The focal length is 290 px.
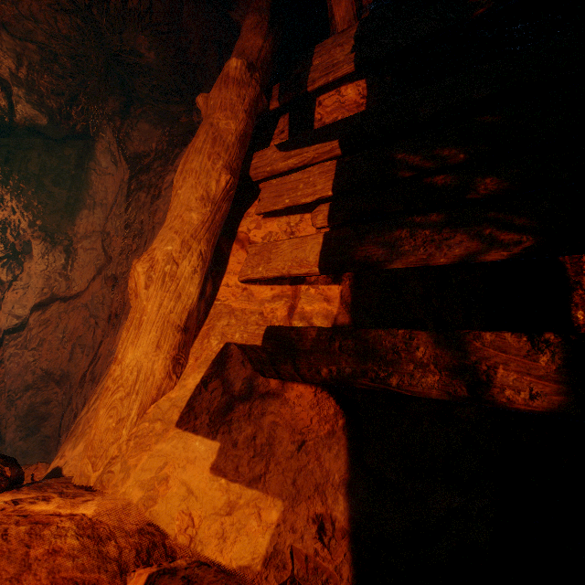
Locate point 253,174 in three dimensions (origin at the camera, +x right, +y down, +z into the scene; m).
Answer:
(-0.28, -0.85, 2.09)

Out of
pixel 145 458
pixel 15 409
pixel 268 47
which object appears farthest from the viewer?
pixel 15 409

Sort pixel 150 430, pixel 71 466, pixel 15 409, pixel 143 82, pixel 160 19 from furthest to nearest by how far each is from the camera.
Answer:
1. pixel 15 409
2. pixel 143 82
3. pixel 160 19
4. pixel 71 466
5. pixel 150 430

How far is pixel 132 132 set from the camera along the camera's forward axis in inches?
148

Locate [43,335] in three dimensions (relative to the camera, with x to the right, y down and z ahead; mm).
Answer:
(-3398, 592, 3990)

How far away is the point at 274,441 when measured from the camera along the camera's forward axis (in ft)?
4.14

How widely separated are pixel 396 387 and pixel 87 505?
119 centimetres

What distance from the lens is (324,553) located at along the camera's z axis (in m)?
1.10

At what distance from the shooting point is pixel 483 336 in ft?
3.24

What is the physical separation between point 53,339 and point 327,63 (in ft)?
14.9

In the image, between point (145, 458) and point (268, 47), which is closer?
point (145, 458)

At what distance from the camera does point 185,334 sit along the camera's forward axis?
157 centimetres

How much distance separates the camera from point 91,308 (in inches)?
144

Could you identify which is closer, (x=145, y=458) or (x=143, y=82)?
(x=145, y=458)

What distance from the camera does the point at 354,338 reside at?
4.00ft

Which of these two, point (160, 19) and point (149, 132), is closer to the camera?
point (160, 19)

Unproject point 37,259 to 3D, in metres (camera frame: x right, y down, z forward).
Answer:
(-3.82, -0.50, 4.38)

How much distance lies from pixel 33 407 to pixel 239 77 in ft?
14.8

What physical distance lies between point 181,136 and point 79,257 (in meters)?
2.32

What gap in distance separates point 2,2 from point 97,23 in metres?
0.87

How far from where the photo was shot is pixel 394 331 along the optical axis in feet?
3.76

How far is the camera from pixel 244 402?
133 cm

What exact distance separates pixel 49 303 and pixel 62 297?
0.62ft
